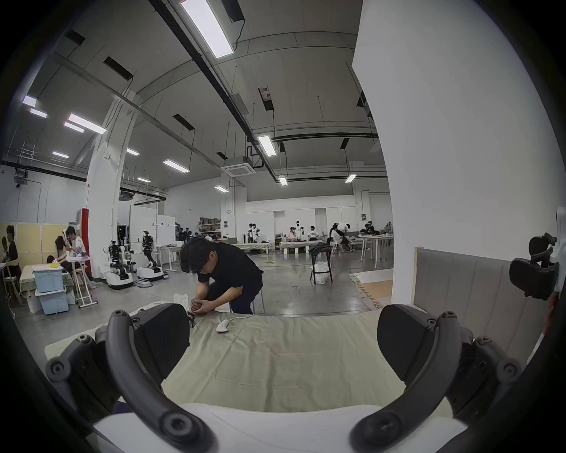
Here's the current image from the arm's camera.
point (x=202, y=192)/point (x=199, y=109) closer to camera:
point (x=199, y=109)
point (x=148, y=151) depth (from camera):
5.59 meters
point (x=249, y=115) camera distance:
5.18 meters
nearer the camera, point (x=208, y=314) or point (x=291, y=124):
point (x=208, y=314)
